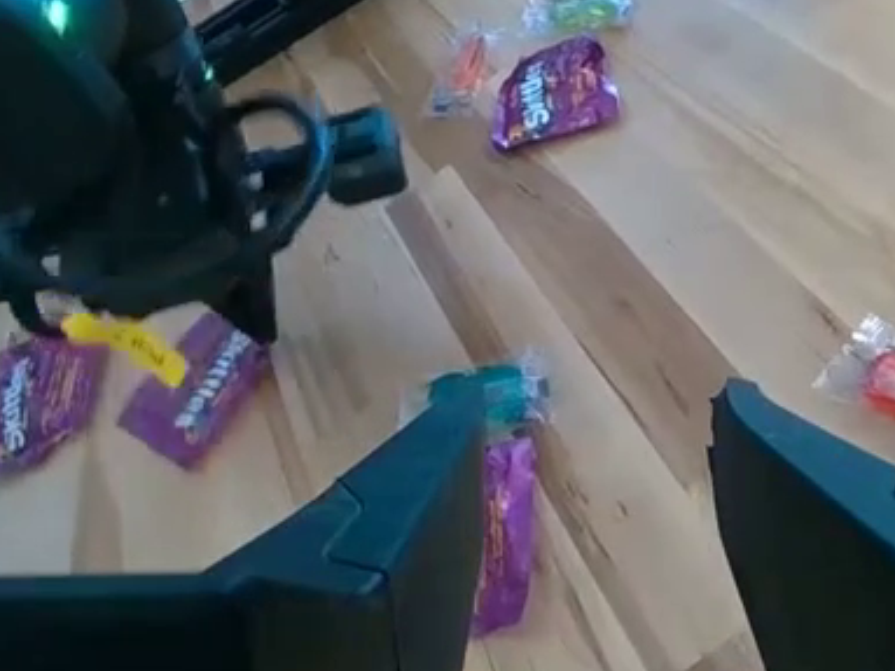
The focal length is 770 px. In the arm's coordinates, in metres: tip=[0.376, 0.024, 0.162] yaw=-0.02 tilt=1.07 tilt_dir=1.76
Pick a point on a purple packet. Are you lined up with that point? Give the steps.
Purple packet: pixel (559, 97)
Spot straight below the gripper: (762, 668)
Gap right in the picture ≈ -0.054 m
Gap up in the picture ≈ 0.286 m
Picture right, in the arm's axes = (cos(yaw), sin(yaw)) = (cos(-0.02), sin(-0.02)) = (1.000, -0.020)
Picture up, in the arm's axes = (-sin(yaw), cos(yaw)) = (0.020, 1.000)
Move = gap right × picture right + gap up × picture up = -0.054 × (1.000, -0.020) + 0.286 × (0.020, 1.000) = (-0.048, 0.287) m
Target = tip + move = (0.376, 0.024) + (-0.048, 0.287) = (0.328, 0.311) m
Distance to move = √((-0.048)² + 0.287²) = 0.291 m
Lined up (within 0.02 m)? 0.291 ≥ 0.02, so no
